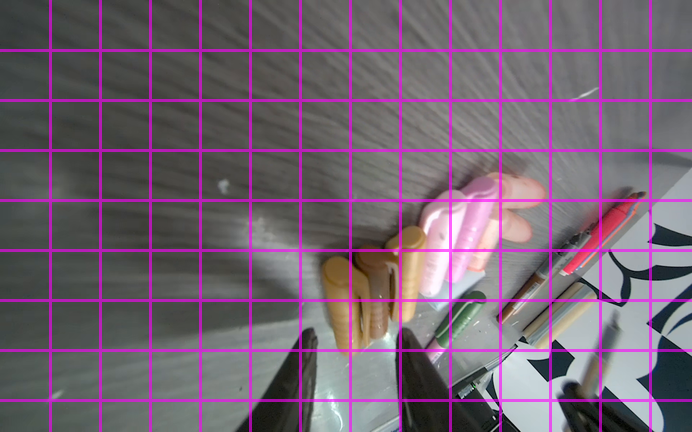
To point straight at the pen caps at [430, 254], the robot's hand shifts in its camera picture up.
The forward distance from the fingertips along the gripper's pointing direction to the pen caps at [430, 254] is 1.0 inches.
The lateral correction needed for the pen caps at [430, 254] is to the right.
